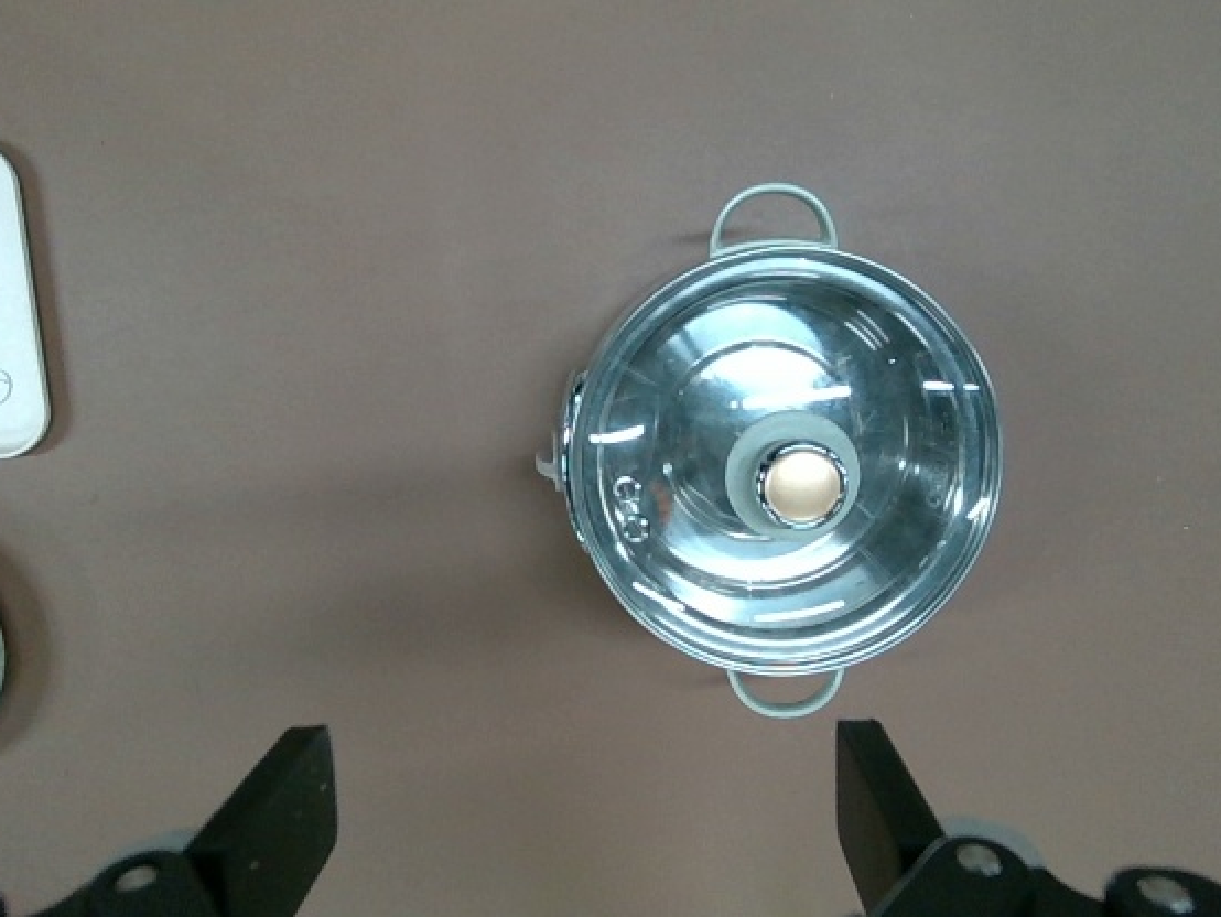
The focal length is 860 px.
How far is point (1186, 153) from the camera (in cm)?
57.9
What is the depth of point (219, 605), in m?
0.617
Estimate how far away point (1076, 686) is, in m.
0.623
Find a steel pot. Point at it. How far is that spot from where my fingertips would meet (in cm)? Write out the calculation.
Where the fingertips would meet: at (586, 737), depth ≈ 16.4 cm
Steel pot: at (790, 477), depth ≈ 42.2 cm
Forward = object depth − fingertip depth = 42.2 − 16.4 = 25.8 cm
Right of the fingertips ≈ 8.4 cm
Down from the fingertips ≈ -3.5 cm
Total distance = √(forward² + right² + down²) = √(25.8² + 8.4² + (-3.5)²) = 27.4 cm
